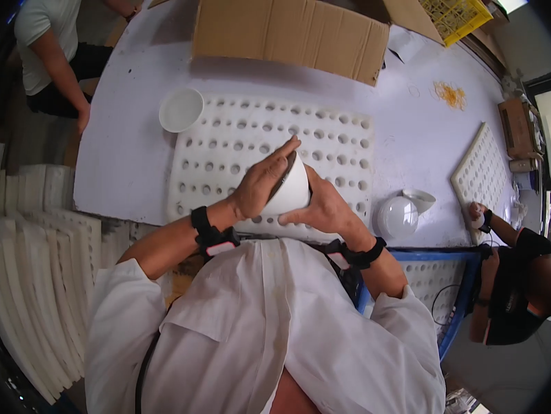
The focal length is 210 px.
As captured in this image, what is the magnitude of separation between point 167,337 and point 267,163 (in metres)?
0.25

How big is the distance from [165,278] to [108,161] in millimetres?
845

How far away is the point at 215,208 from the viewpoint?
290 mm

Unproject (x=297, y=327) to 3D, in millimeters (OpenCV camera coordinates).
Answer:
(24, 127, 198)

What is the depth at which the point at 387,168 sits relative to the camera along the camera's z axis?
59.3cm

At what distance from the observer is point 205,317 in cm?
19.3

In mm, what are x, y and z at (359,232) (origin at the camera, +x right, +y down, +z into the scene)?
(132, 40, 314)

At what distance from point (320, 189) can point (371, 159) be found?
33.7cm

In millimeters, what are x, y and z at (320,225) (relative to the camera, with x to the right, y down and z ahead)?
(68, 27, 317)

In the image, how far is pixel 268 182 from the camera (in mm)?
275

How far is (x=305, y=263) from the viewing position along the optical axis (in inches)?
13.32

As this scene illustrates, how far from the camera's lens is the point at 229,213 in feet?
0.96

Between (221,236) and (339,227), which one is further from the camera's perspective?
(221,236)

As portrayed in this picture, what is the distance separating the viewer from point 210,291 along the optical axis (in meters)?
0.26

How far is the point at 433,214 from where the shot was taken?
609mm

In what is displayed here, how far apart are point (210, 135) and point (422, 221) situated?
28.53 inches

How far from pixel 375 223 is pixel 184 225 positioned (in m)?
0.53

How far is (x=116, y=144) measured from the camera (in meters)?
0.52

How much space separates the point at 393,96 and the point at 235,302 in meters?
0.77
